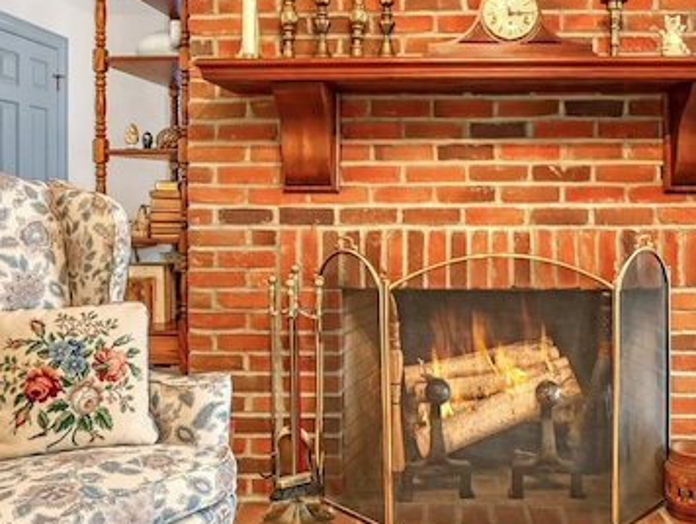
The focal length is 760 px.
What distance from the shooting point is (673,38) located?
2.09 metres

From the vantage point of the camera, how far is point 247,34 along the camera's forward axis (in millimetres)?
2158

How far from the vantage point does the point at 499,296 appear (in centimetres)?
212

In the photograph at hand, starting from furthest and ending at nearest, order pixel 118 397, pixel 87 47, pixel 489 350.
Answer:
pixel 87 47, pixel 489 350, pixel 118 397

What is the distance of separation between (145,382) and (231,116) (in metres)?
0.91

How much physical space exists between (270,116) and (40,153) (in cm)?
249

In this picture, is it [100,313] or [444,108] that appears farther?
[444,108]

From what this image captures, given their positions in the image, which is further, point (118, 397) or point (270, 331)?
point (270, 331)

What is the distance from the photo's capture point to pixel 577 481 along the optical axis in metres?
2.12

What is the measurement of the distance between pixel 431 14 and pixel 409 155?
17.3 inches

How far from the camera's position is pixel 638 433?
212 centimetres

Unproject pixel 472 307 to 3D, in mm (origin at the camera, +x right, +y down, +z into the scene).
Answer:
(352, 128, 2136)

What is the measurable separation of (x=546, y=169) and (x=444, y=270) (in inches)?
18.1

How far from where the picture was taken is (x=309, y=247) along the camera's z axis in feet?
7.83

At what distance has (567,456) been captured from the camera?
2.12 m

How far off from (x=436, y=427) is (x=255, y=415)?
0.61 metres

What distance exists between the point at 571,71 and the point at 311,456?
1345 millimetres

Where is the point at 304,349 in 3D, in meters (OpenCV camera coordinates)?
(-0.13, 0.27, 2.41)

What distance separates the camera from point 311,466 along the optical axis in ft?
7.65

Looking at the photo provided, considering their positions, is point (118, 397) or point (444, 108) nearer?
point (118, 397)

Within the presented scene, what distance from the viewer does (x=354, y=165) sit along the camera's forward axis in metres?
2.36

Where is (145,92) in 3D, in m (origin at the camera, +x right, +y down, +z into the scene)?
(-1.36, -1.16, 5.31)

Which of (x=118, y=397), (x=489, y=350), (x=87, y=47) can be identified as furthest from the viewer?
(x=87, y=47)
